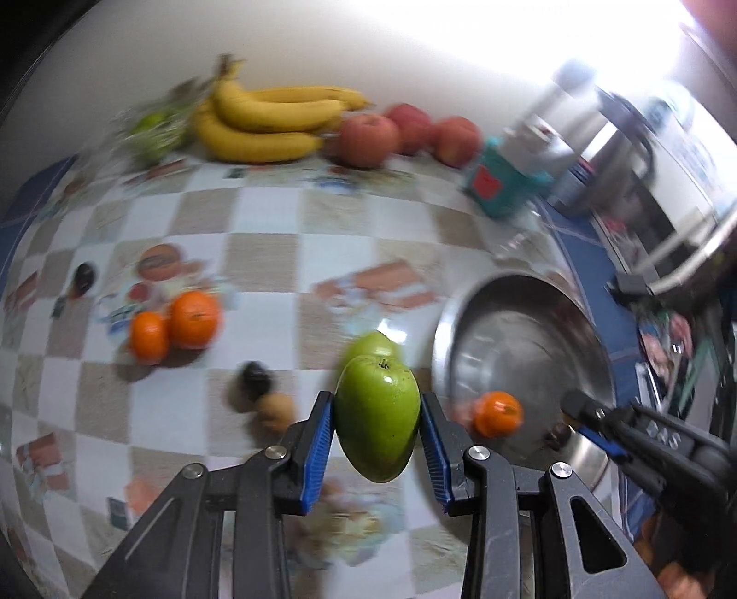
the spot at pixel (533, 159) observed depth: 8.7 inches
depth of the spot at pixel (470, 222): 12.0 inches
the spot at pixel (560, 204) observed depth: 15.6 inches
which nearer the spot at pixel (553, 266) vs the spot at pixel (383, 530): the spot at pixel (383, 530)
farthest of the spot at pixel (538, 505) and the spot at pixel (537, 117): the spot at pixel (537, 117)
